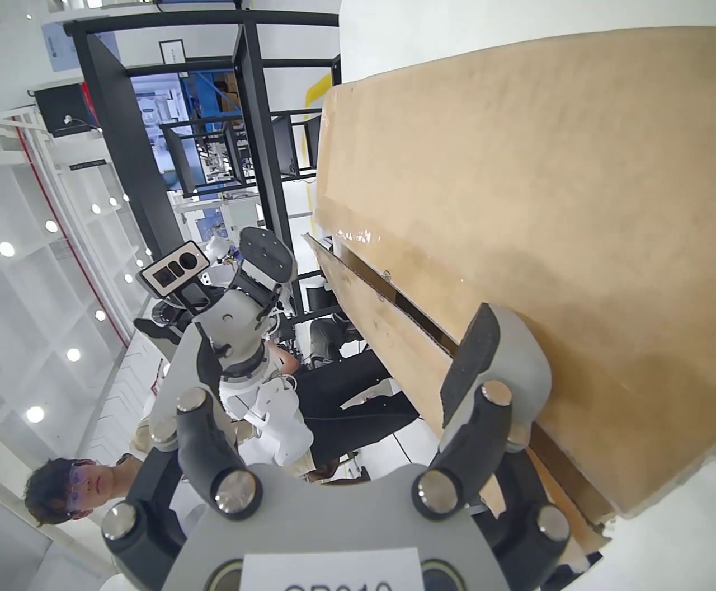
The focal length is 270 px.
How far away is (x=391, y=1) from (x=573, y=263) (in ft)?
1.56

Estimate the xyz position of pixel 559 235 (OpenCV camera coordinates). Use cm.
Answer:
(6.3, -1.8, 8.1)

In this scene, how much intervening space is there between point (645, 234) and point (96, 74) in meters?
0.83

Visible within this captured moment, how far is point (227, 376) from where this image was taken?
297 millimetres

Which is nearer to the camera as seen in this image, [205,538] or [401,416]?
[205,538]

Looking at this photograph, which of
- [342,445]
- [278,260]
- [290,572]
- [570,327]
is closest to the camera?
[290,572]

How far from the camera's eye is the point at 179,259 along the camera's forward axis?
276mm

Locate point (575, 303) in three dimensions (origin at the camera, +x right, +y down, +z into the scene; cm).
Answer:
(6.6, 0.3, 7.9)

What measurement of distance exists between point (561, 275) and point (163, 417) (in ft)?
0.41

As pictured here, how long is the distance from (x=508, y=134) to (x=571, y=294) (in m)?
0.07

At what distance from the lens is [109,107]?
51.1cm

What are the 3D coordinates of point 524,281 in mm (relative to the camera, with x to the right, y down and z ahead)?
(59, -4, 93)

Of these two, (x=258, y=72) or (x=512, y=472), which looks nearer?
(x=512, y=472)

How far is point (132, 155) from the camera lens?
0.61 m

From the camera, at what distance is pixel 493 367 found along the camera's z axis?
0.244ft

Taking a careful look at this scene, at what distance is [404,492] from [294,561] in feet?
0.09

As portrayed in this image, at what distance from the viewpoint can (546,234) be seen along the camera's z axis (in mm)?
84

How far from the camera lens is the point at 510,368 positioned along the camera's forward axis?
74 mm

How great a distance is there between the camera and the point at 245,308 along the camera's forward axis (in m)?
0.25

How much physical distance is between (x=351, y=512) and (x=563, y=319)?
0.266 ft

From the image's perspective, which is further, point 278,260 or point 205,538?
point 278,260

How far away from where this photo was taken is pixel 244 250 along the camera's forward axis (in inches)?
9.33

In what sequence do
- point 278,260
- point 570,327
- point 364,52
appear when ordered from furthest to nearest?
point 364,52, point 278,260, point 570,327
